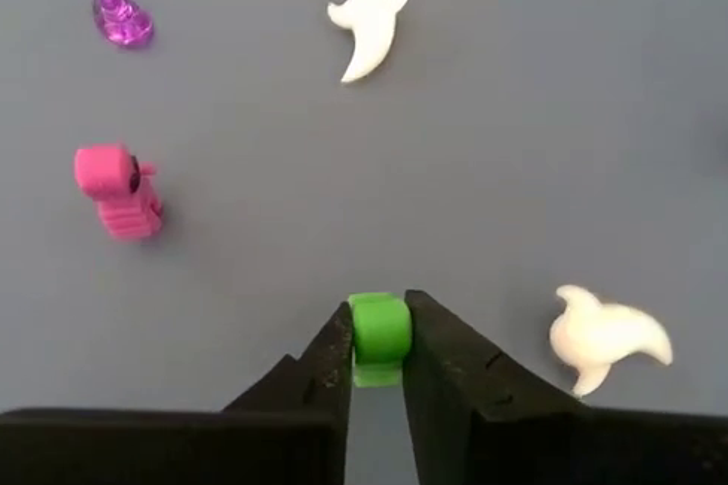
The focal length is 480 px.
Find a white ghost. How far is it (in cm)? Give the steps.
Location: (606, 338)
Opposite edges: (552, 349), (647, 313)
Size in pixels = sqrt((647 - 552)**2 + (349 - 313)**2) = 102 px
Real size ~ 2.5 cm
Depth = focal length * real size / size in pixels = 480 * 2.5 / 102 = 11.8 cm
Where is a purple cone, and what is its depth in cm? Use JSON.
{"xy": [117, 14], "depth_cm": 14.8}
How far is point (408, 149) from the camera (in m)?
0.139
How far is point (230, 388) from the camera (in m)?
0.118
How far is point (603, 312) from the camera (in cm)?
11.4
